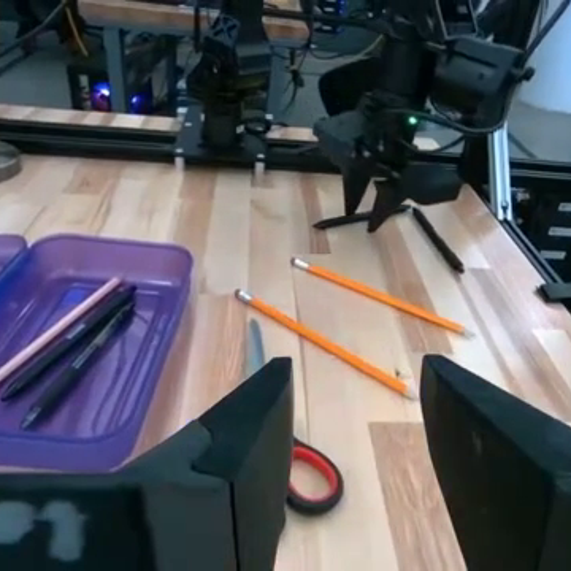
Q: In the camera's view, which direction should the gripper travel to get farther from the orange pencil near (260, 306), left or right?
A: right
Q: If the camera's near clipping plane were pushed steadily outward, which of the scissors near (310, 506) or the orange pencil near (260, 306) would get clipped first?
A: the scissors
